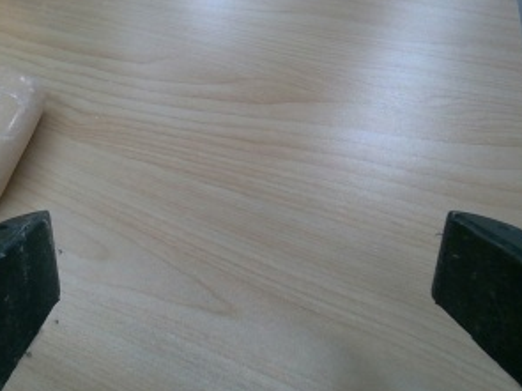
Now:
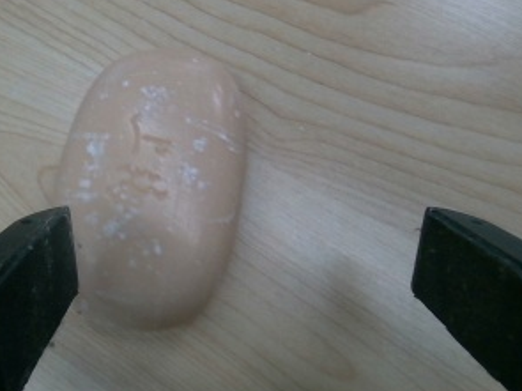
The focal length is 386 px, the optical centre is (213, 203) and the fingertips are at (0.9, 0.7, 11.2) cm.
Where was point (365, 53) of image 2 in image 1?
[149, 80]
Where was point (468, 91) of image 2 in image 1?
[217, 95]
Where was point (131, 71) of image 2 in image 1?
out of view
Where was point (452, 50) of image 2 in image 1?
[208, 76]
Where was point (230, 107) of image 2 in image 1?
[27, 85]
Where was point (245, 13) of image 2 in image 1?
[70, 66]
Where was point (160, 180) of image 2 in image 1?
out of view
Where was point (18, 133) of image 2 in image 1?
out of view
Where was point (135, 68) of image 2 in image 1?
out of view
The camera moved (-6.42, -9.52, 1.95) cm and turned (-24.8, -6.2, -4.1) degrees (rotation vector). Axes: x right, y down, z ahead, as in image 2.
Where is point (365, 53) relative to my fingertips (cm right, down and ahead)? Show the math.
In image 1: (149, 80)
Lens distortion: small
With the camera's turn undone = (149, 80) rotated by (24.8, 6.2, 4.1) degrees = (198, -151)
Parallax in y = -151 − 53 = -204 px
Pixels from centre = -151 − 203 = -354 px
Depth = (focal length × move down − pixels from centre × move ahead) ÷ parallax = (386 × (-9.52) − (-354) × 1.95) ÷ (-204) = (-3674.72 − (-690.3)) ÷ (-204) = -2984.42 ÷ (-204) = 14.6 cm
Right of the camera = (x − centre x) × depth ÷ focal length = (365 − 213) × 14.6 ÷ 386 = 5.7 cm
Down from the camera = (y − centre y) × depth ÷ focal length = (53 − 203) × 14.6 ÷ 386 = -5.7 cm
Offset = (right, down, depth) − fingertips = (5.7, -5.7, 14.6) − (0.9, 0.7, 11.2) = (4.8, -6.4, 3.4) cm
Between the fingers? no
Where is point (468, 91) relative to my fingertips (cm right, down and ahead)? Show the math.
In image 1: (217, 95)
Lens distortion: small
With the camera's turn undone = (217, 95) rotated by (24.8, 6.2, 4.1) degrees = (283, -126)
Parallax in y = -126 − 91 = -217 px
Pixels from centre = -126 − 203 = -329 px
Depth = (focal length × move down − pixels from centre × move ahead) ÷ parallax = (386 × (-9.52) − (-329) × 1.95) ÷ (-217) = (-3674.72 − (-641.55)) ÷ (-217) = -3033.17 ÷ (-217) = 14.0 cm
Right of the camera = (x − centre x) × depth ÷ focal length = (468 − 213) × 14.0 ÷ 386 = 9.2 cm
Down from the camera = (y − centre y) × depth ÷ focal length = (91 − 203) × 14.0 ÷ 386 = -4.1 cm
Offset = (right, down, depth) − fingertips = (9.2, -4.1, 14.0) − (0.9, 0.7, 11.2) = (8.3, -4.8, 2.8) cm
Between the fingers? no
